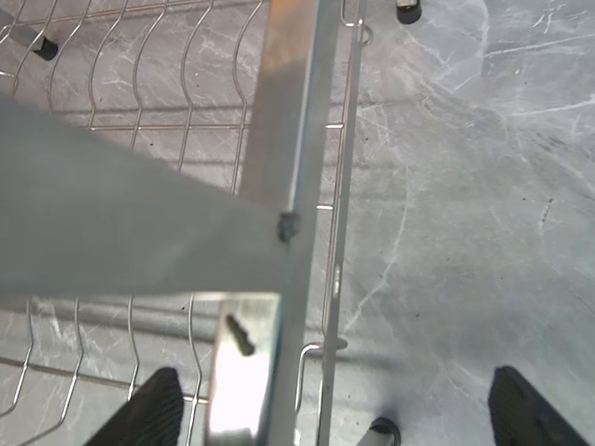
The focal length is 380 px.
Operator: Would the jaws have to travel up or down in the wrist-cam image to be aimed directly at the dish rack seen at (79, 68)?
Robot: up
Operator: Should the hand be moved left or right to match up with the dish rack seen at (79, 68)?
Robot: left
Operator: What is the remaining forward travel for the fingers to reach the dish rack seen at (79, 68)? [centimeters] Leave out the unit.
Robot: 25.8
